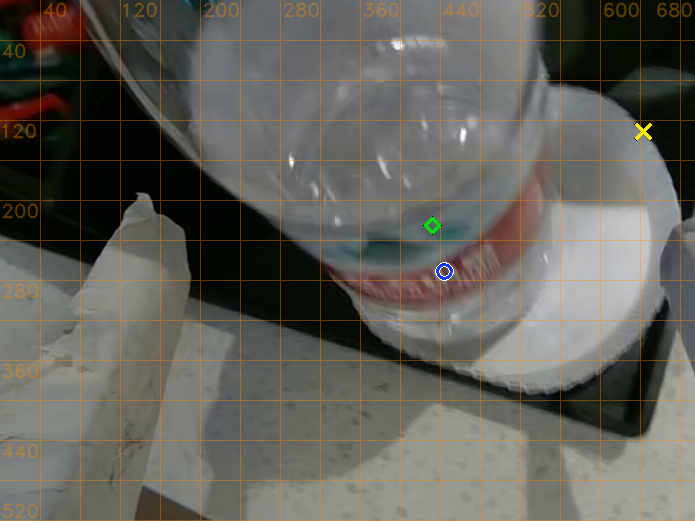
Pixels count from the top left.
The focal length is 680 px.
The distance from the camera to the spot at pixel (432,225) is 12 cm.
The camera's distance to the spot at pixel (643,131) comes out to 22 cm.
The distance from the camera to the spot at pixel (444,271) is 13 cm.
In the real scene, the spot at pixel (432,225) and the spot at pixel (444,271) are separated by 2 cm, point to point.
